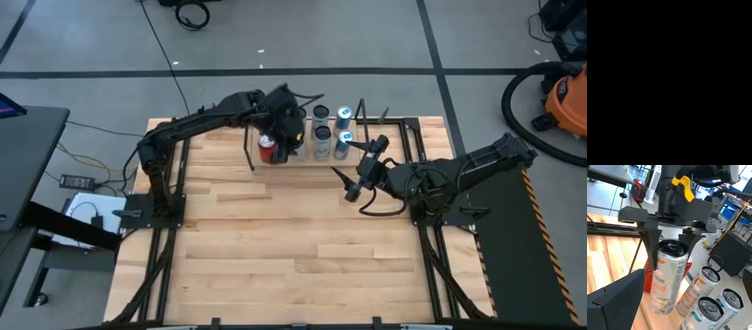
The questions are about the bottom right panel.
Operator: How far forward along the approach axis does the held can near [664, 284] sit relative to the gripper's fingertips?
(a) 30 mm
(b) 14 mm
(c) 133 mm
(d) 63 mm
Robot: (c)
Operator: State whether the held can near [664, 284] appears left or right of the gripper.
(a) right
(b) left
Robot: (b)
